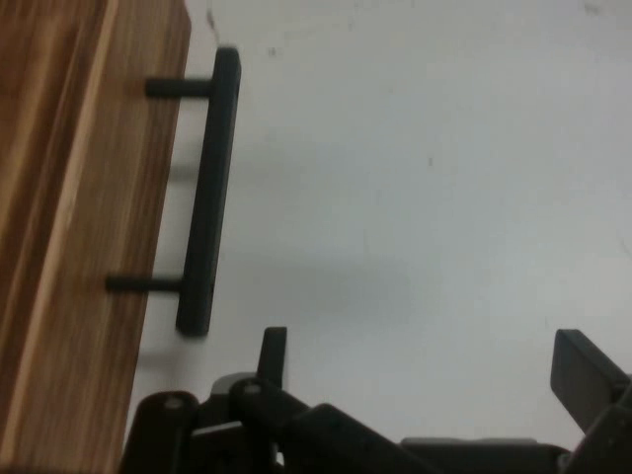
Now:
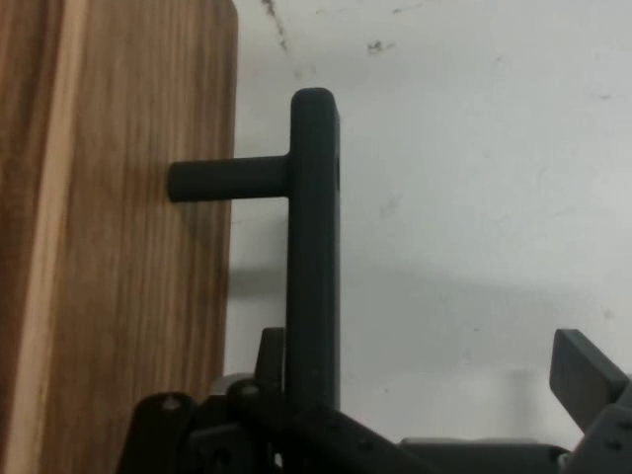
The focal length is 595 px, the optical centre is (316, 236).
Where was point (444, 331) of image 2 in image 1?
[293, 203]
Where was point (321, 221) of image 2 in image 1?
[225, 109]
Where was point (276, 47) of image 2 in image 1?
[213, 46]
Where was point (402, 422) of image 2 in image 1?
[262, 248]
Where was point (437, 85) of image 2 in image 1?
[305, 76]
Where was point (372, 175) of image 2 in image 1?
[262, 120]
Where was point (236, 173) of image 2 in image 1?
[183, 85]
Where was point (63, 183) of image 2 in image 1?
[105, 51]
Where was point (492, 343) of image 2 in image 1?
[318, 209]
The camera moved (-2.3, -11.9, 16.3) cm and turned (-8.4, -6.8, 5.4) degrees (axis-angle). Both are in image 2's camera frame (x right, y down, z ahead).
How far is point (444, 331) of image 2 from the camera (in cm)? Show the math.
Match in image 1: (293, 203)
Lens distortion: small
Without the rotation = (293, 203) rotated by (8.4, 6.8, -5.4) degrees = (357, 113)
Shift in y = 113 − 331 = -218 px
Pixels from centre = 113 − 236 = -123 px
Depth = (focal length × move down − pixels from centre × move ahead) / shift = (595 × (-11.9) − (-123) × 16.3) / (-218) = (-7080.5 − (-2004.9)) / (-218) = -5075.6 / (-218) = 23.3 cm
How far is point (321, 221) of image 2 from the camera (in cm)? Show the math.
Match in image 1: (225, 109)
Lens distortion: small
Without the rotation = (225, 109) rotated by (8.4, 6.8, -5.4) degrees = (278, 23)
Shift in y = 23 − 221 = -198 px
Pixels from centre = 23 − 236 = -213 px
Depth = (focal length × move down − pixels from centre × move ahead) / shift = (595 × (-11.9) − (-213) × 16.3) / (-198) = (-7080.5 − (-3471.9)) / (-198) = -3608.6 / (-198) = 18.2 cm
